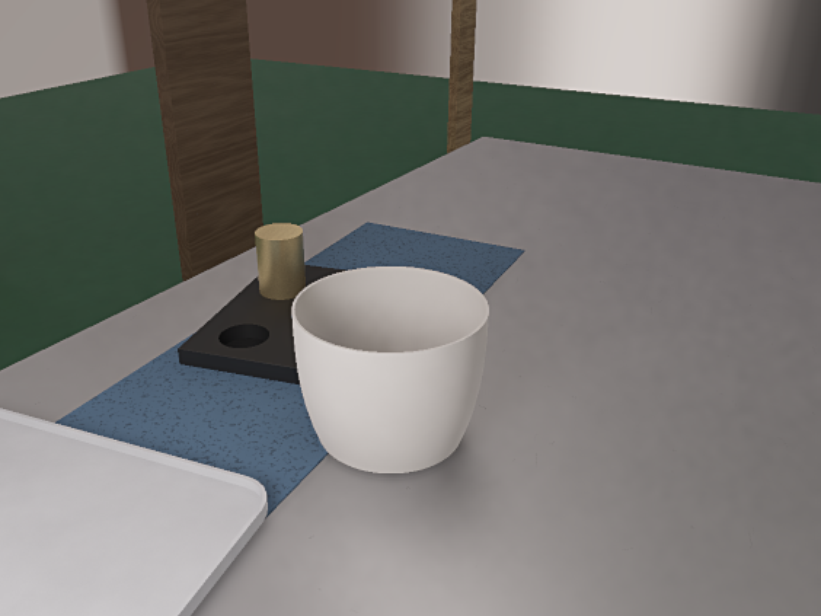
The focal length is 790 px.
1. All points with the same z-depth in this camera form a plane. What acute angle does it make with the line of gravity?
26°
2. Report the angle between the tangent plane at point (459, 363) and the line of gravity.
1°
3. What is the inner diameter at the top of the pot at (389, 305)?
138 millimetres
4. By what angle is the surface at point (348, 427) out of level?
81°
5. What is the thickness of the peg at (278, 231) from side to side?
48 millimetres
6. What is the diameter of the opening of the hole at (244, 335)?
47 millimetres
